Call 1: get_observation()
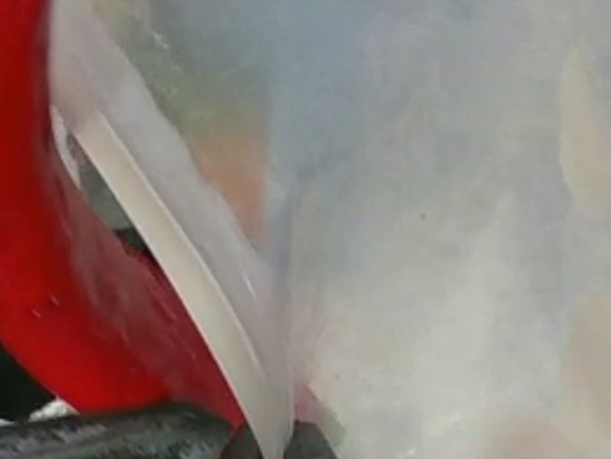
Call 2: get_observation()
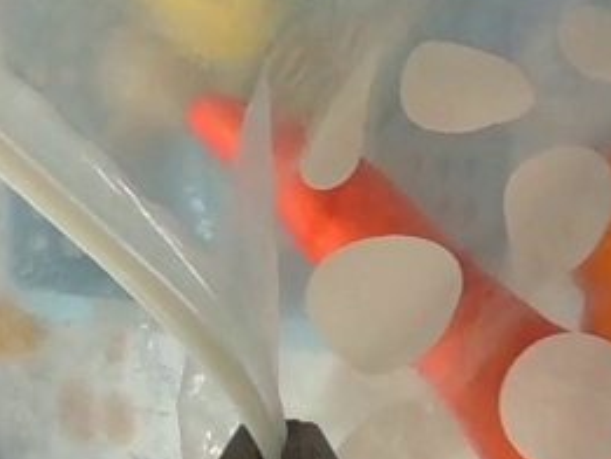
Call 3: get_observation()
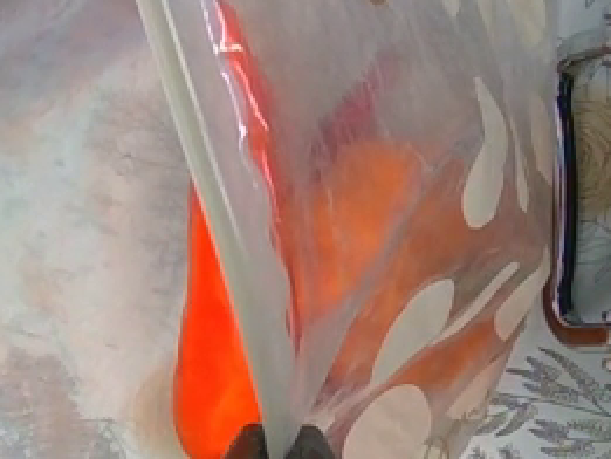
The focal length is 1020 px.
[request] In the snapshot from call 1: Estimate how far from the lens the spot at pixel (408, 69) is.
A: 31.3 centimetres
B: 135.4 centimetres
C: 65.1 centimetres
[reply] A: 31.3 centimetres
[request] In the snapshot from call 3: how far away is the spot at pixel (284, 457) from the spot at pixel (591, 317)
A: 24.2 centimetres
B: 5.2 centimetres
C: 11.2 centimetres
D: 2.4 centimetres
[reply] A: 24.2 centimetres
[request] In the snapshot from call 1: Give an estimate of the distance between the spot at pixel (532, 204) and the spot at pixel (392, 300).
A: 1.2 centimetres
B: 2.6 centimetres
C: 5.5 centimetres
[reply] C: 5.5 centimetres
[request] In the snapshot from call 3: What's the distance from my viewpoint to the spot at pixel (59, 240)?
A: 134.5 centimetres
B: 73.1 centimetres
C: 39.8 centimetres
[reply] C: 39.8 centimetres
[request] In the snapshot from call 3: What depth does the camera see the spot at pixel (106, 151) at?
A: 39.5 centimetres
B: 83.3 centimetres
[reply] A: 39.5 centimetres
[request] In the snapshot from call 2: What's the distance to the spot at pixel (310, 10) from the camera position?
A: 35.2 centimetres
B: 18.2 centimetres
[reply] B: 18.2 centimetres
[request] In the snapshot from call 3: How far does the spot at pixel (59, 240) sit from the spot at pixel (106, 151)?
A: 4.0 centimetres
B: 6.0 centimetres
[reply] A: 4.0 centimetres
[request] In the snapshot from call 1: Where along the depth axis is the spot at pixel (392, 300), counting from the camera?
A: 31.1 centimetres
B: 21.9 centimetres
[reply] A: 31.1 centimetres
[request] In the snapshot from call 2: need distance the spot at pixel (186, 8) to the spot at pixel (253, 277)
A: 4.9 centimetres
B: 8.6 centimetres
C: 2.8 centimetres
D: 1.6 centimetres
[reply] A: 4.9 centimetres
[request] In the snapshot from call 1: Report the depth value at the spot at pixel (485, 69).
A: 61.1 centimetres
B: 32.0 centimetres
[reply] B: 32.0 centimetres
